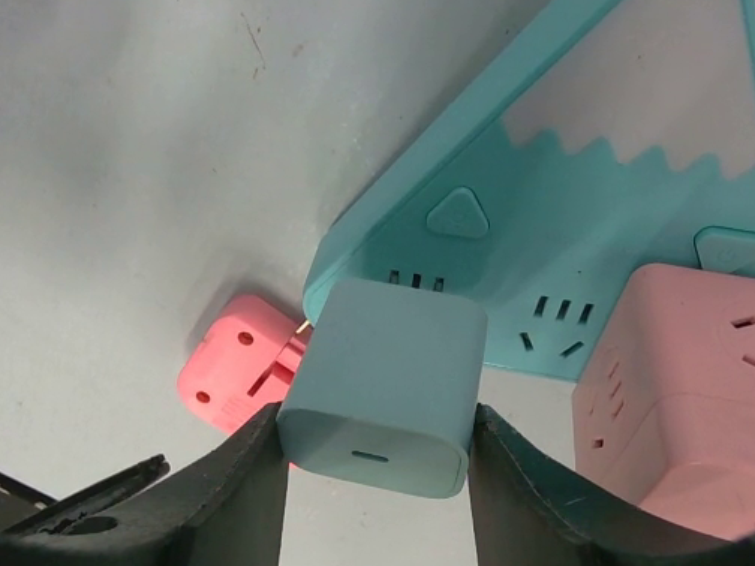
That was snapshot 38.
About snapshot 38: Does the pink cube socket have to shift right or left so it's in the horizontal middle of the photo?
Left.

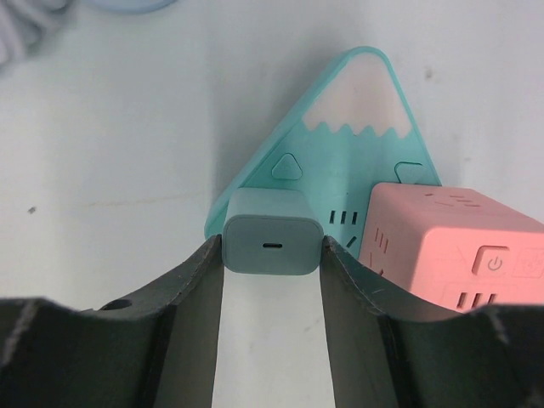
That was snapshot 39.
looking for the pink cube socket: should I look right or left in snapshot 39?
Right.

